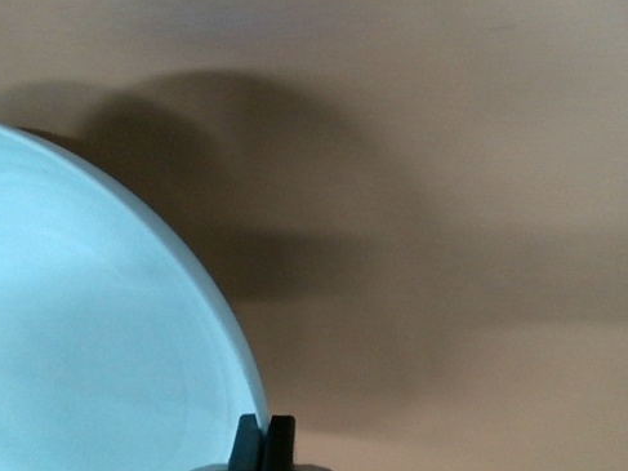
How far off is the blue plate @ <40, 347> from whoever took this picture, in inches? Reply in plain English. The blue plate @ <40, 347> sits 7.8 inches from the camera.
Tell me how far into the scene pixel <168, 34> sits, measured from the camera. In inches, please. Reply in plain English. The camera sees pixel <168, 34> at a depth of 7.5 inches.
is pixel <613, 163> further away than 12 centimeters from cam yes
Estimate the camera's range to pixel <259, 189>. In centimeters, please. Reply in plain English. Pixel <259, 189> lies at roughly 21.2 centimeters from the camera.
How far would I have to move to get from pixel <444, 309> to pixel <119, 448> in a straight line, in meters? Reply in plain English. The 3D distance between pixel <444, 309> and pixel <119, 448> comes to 0.151 meters.
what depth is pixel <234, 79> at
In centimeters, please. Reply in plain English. The estimated depth of pixel <234, 79> from the camera is 19.2 centimeters.
